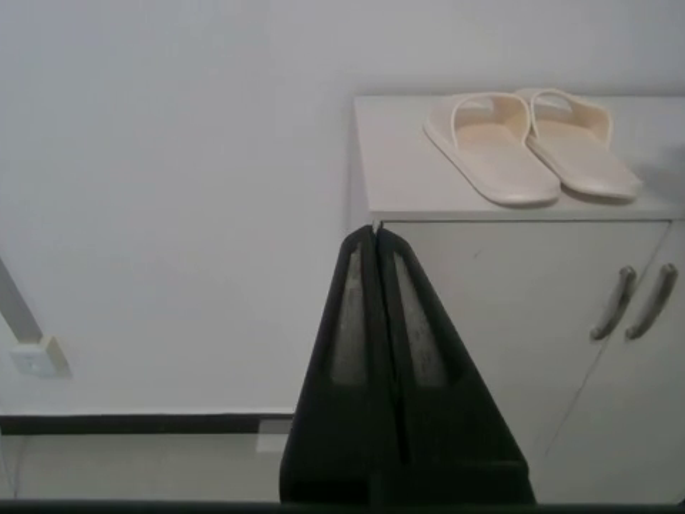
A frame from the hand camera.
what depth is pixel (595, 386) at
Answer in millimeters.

About 434 millimeters.

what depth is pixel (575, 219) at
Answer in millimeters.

About 315 millimeters.

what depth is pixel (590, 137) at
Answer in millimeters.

About 372 millimeters.

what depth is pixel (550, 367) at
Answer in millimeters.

About 412 millimeters.

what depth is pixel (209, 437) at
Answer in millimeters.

About 814 millimeters.

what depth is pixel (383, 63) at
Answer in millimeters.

About 474 millimeters.

